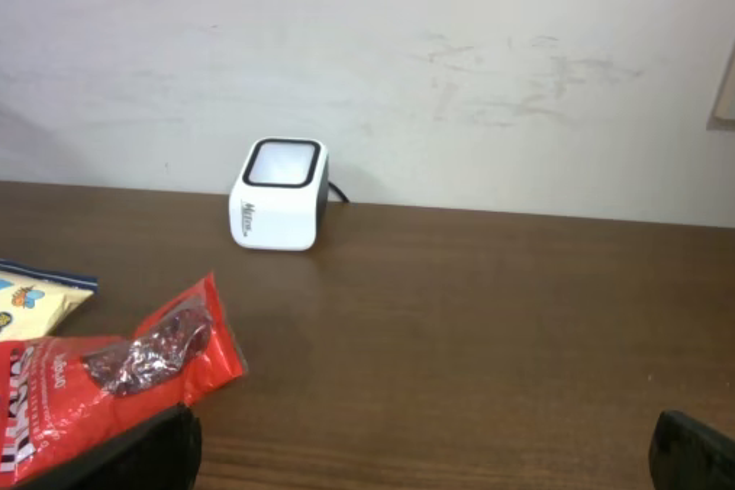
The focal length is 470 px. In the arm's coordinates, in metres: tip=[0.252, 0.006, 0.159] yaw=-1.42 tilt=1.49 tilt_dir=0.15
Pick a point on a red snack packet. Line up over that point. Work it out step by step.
Red snack packet: at (61, 392)
Where the gripper would land: below the picture
Gap right in the picture ≈ -0.205 m
Gap up in the picture ≈ 0.131 m
Picture right, in the arm's axes = (cos(yaw), sin(yaw)) = (cos(-1.42), sin(-1.42)) = (0.150, -0.989)
Picture up, in the arm's axes = (-sin(yaw), cos(yaw)) = (0.989, 0.150)
Move = gap right × picture right + gap up × picture up = -0.205 × (0.150, -0.989) + 0.131 × (0.989, 0.150) = (0.099, 0.222) m
New position = tip + move = (0.252, 0.006) + (0.099, 0.222) = (0.351, 0.228) m
Length of the move = √(0.099² + 0.222²) = 0.243 m
Lined up before moving (within 0.02 m)? 0.243 ≥ 0.02, so no
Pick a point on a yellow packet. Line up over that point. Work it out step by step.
Yellow packet: at (19, 297)
Where the gripper would land: below the picture
Gap right in the picture ≈ -0.288 m
Gap up in the picture ≈ 0.213 m
Picture right, in the arm's axes = (cos(yaw), sin(yaw)) = (cos(-1.42), sin(-1.42)) = (0.150, -0.989)
Picture up, in the arm's axes = (-sin(yaw), cos(yaw)) = (0.989, 0.150)
Move = gap right × picture right + gap up × picture up = -0.288 × (0.150, -0.989) + 0.213 × (0.989, 0.150) = (0.167, 0.317) m
New position = tip + move = (0.252, 0.006) + (0.167, 0.317) = (0.419, 0.323) m
Length of the move = √(0.167² + 0.317²) = 0.358 m
Lined up before moving (within 0.02 m)? 0.358 ≥ 0.02, so no
